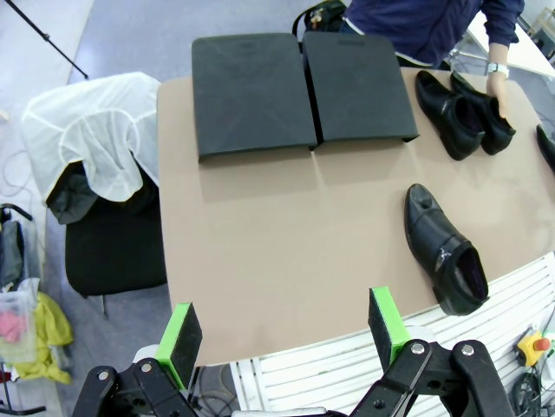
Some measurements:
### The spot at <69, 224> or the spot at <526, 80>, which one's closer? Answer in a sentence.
Between the spot at <526, 80> and the spot at <69, 224>, the lens is nearest to the spot at <69, 224>.

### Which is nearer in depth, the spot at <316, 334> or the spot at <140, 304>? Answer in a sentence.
Between the spot at <316, 334> and the spot at <140, 304>, the one closer to the camera is the spot at <316, 334>.

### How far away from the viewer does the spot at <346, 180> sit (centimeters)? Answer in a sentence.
The distance from the camera to the spot at <346, 180> comes out to 61.1 centimeters.

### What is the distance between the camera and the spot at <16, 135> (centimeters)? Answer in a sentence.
The spot at <16, 135> appears at a camera distance of 157.2 centimeters.

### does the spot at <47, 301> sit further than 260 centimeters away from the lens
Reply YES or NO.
NO

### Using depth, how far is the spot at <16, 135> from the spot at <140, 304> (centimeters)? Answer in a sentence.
The spot at <140, 304> lies at a distance from the spot at <16, 135> of about 152.8 centimeters.

